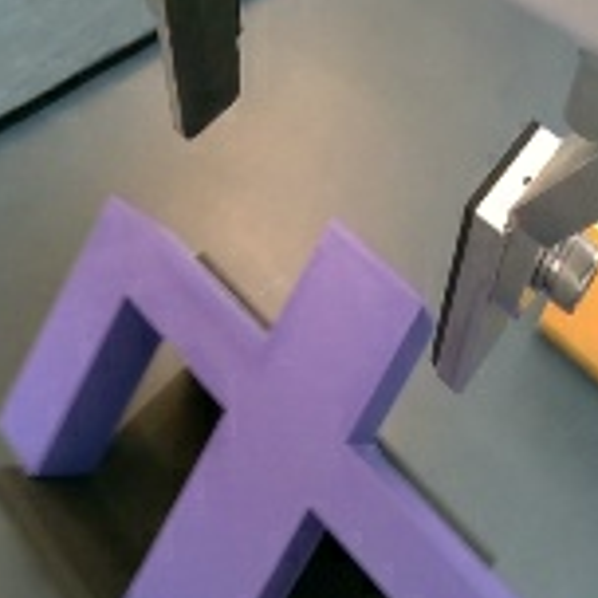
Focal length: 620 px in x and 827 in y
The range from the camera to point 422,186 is 12.8 in.
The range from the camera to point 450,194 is 12.7 in.
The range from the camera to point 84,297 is 7.3 in.
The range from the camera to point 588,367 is 10.6 in.
